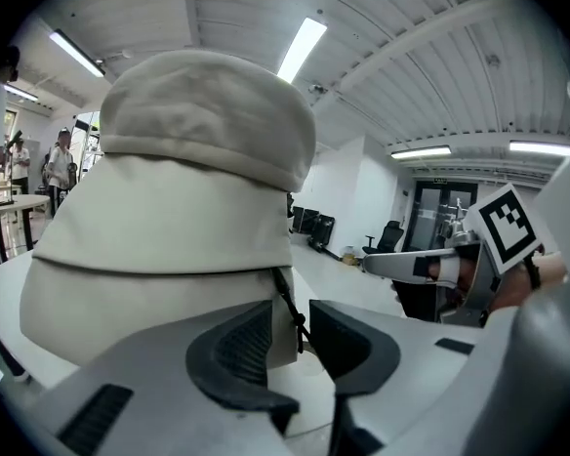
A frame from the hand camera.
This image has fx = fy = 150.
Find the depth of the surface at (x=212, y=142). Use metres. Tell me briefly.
About 0.126 m.
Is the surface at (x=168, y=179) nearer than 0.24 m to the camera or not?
yes
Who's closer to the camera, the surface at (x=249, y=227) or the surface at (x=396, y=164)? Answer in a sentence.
Pretty sure it's the surface at (x=249, y=227).
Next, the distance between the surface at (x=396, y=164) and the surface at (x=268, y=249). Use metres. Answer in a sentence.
I get 4.578 m.
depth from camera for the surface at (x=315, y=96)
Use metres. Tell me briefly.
2.003 m or so.
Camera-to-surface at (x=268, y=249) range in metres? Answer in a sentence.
It's roughly 0.131 m from the lens.
